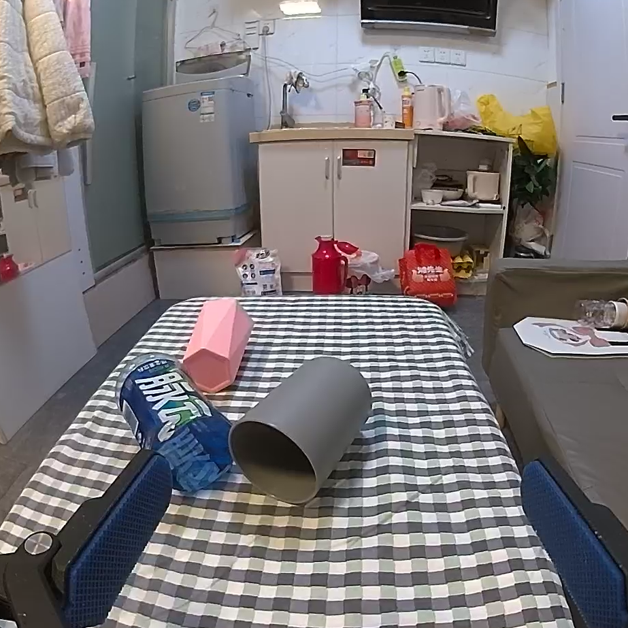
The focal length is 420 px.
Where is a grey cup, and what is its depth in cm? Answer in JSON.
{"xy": [294, 437], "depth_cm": 24.6}
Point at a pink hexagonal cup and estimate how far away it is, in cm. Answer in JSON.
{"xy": [222, 329], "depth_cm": 40.4}
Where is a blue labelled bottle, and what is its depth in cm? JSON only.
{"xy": [173, 422], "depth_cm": 25.2}
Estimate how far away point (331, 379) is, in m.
0.302
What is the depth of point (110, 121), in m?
1.471
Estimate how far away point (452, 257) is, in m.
2.007
